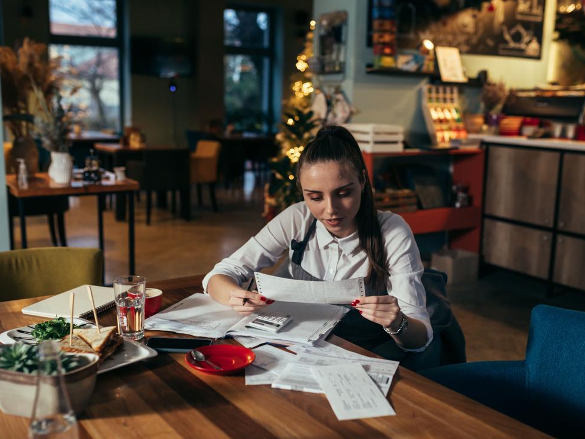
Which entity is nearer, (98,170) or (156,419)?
(156,419)

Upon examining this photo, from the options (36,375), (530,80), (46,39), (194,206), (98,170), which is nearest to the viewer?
(36,375)

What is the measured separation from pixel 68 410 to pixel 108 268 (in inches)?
172

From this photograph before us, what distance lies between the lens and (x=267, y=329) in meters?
1.56

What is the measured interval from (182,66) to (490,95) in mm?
6867

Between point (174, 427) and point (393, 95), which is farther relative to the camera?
point (393, 95)

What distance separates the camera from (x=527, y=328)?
377 cm

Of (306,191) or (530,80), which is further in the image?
(530,80)

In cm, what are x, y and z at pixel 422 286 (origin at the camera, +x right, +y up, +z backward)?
(38, -20, -182)

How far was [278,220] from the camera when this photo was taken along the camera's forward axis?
2061mm

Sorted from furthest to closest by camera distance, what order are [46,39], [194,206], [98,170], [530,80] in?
[46,39] > [194,206] > [530,80] > [98,170]

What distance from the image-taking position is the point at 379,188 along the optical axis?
15.7 feet

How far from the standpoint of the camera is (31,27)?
984 centimetres

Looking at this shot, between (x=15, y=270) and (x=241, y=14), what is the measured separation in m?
10.2

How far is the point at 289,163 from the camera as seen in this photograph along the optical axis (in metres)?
4.62

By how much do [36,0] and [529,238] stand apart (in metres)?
8.50

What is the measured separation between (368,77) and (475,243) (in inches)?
60.9

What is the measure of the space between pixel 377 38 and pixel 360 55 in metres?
0.18

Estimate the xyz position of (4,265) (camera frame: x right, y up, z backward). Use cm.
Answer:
(-96, -15, -214)

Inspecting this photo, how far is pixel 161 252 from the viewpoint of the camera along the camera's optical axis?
5.64 meters

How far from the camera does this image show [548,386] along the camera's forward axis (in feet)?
4.93

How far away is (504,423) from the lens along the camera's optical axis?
114 centimetres

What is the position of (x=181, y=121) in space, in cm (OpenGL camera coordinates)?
(-196, 174, -1130)
